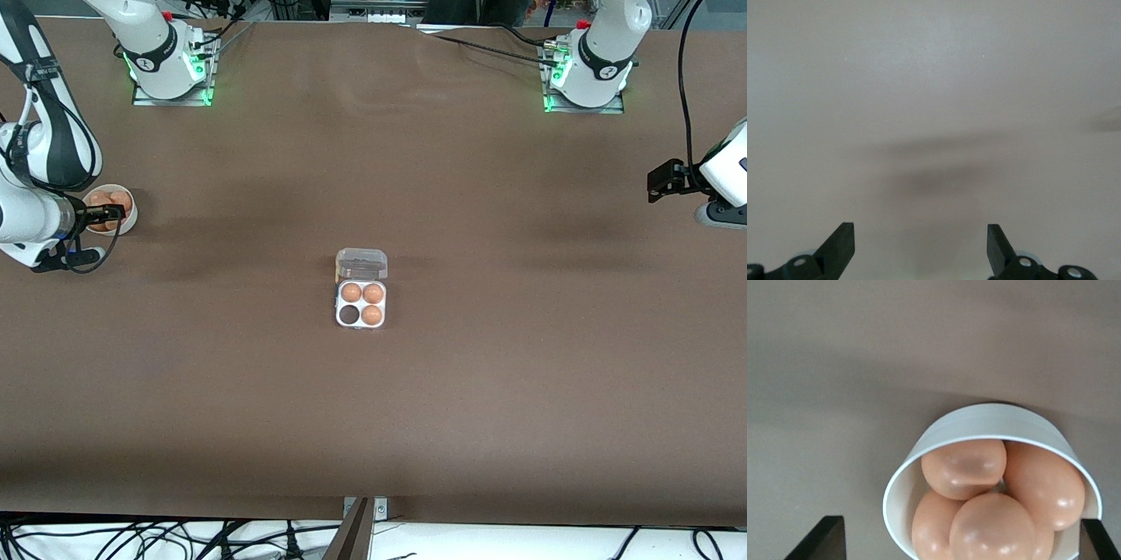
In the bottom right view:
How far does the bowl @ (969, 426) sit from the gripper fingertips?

0.051m.

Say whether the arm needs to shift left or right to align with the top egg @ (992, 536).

Right.

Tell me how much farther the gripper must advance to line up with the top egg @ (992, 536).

0.017m.

